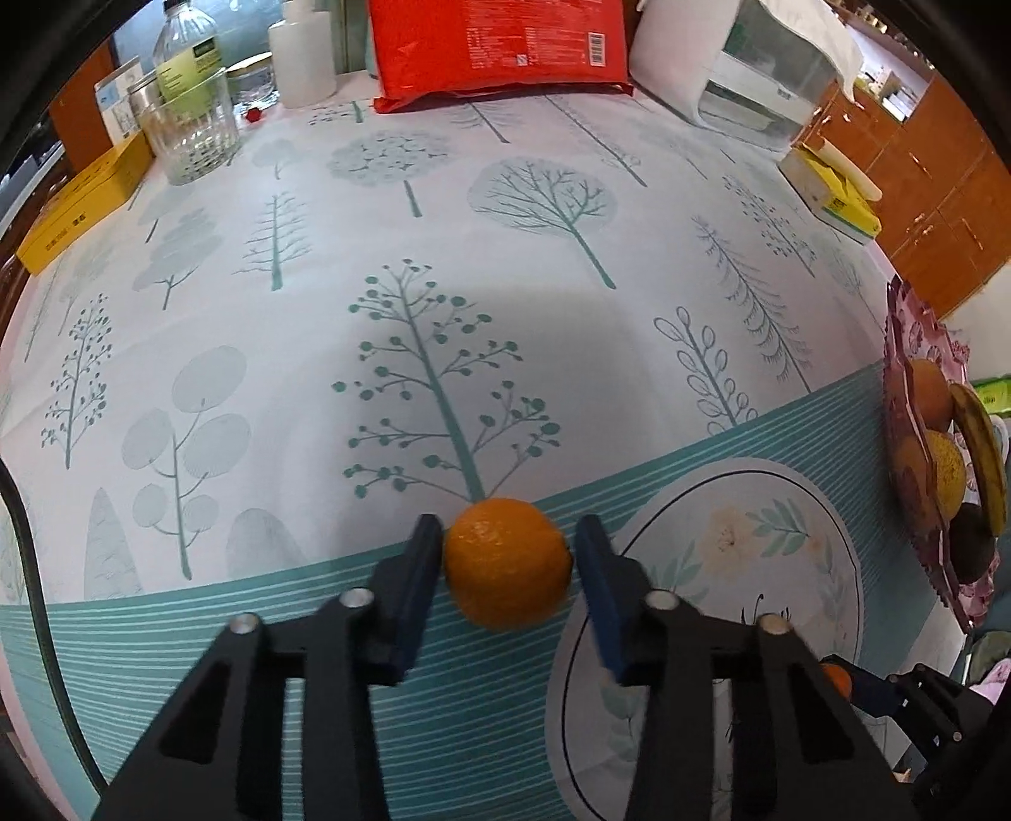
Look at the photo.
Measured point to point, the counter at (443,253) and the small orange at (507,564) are 15.3cm apart.
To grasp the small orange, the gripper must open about 3.7cm.
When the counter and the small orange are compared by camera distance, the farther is the counter.
